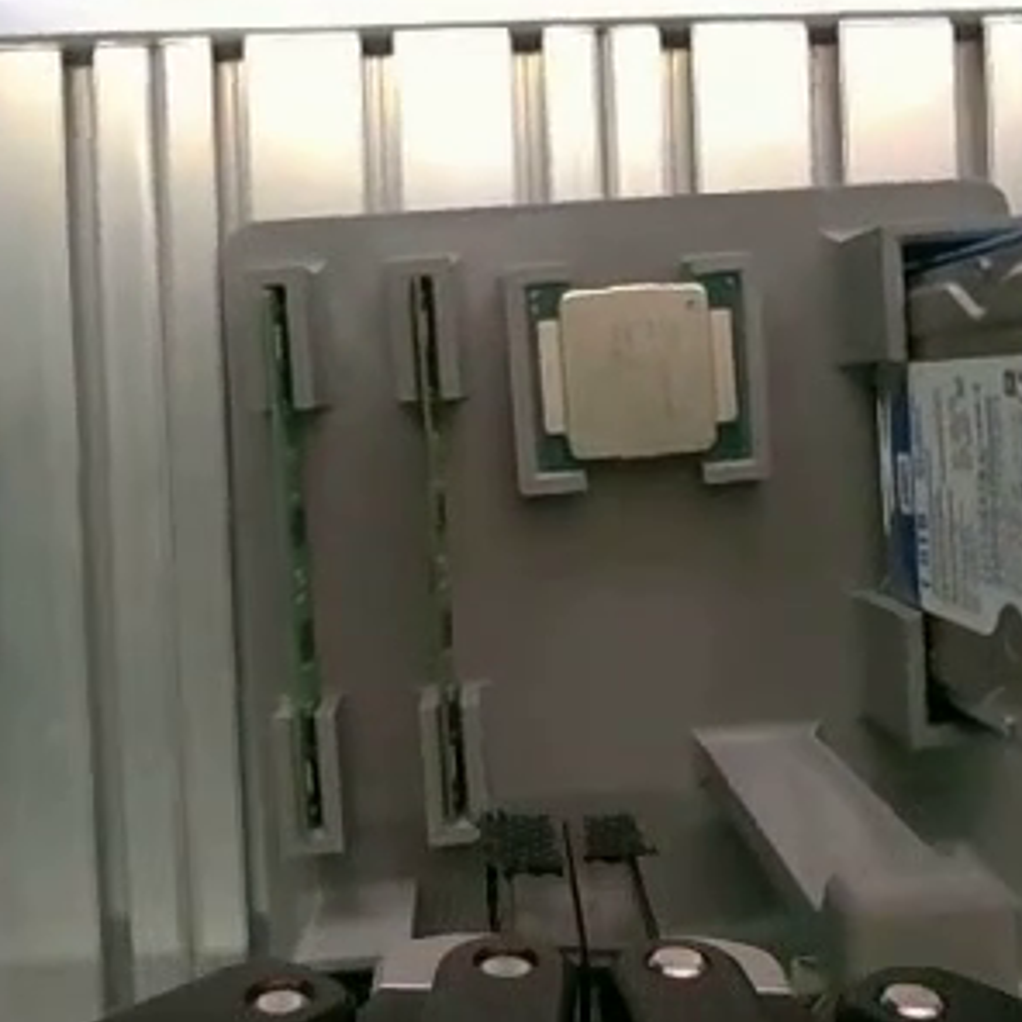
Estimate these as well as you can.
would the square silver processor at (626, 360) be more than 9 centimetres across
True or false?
false
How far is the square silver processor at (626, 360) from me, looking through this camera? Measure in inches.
Close to 13.6 inches.
